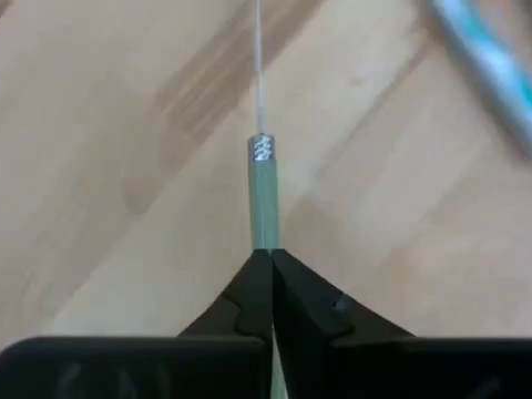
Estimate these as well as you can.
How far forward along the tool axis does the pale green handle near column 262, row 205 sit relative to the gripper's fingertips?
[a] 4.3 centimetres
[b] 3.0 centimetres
a
